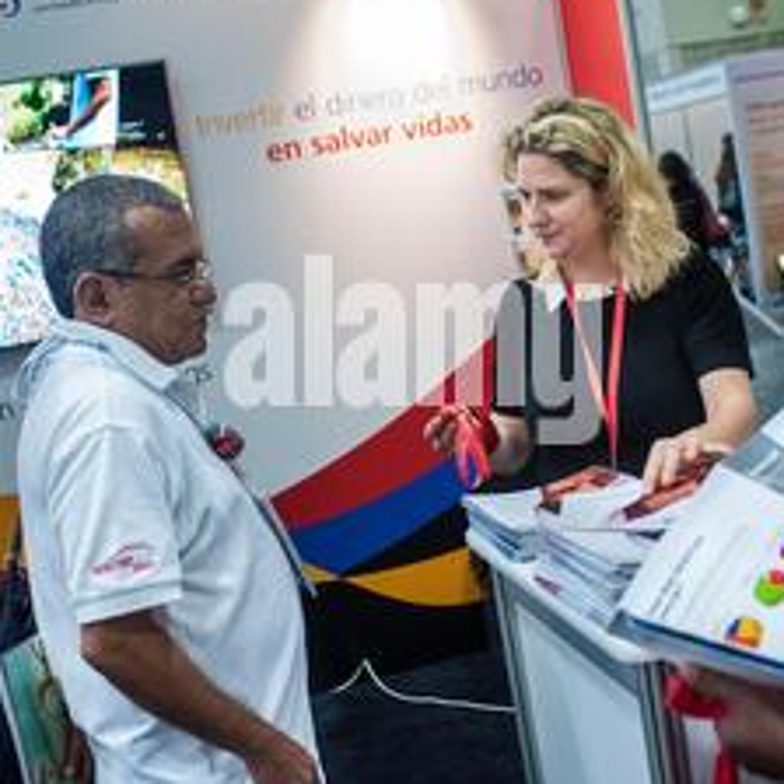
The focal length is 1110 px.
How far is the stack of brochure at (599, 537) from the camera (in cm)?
132.7
